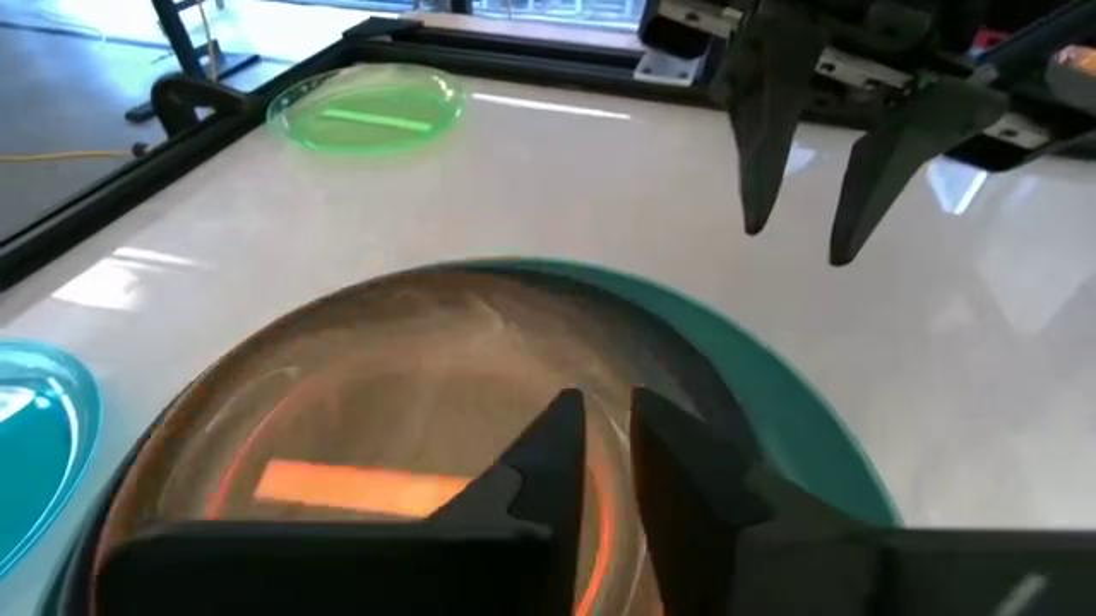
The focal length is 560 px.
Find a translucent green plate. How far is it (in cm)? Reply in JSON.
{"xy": [367, 108], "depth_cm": 45.9}
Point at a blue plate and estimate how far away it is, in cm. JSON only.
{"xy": [47, 385], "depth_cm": 25.4}
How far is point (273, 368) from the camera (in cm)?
20.0
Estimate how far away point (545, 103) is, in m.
0.47
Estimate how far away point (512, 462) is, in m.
0.07
